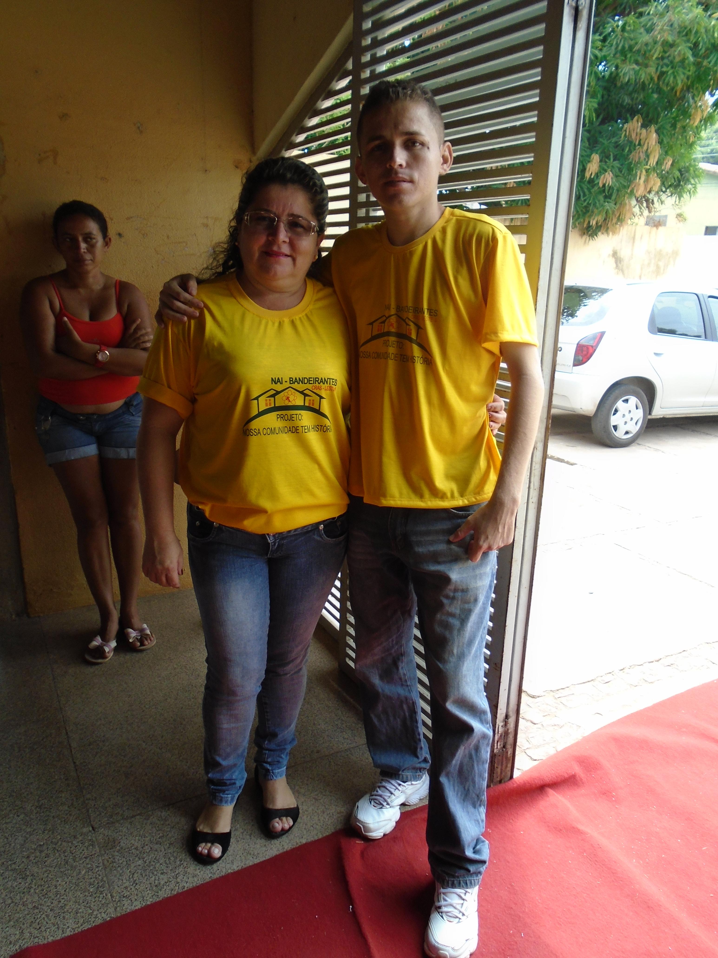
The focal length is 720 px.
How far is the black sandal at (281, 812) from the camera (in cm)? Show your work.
Opposite edges: (257, 765), (267, 837)
Real size ≈ 19.1 cm
Size in pixels = √((267 - 257)² + (837 - 765)²) = 73 px
Distance = focal length · real size / size in pixels = 720 · 19.1 / 73 = 188.4 cm
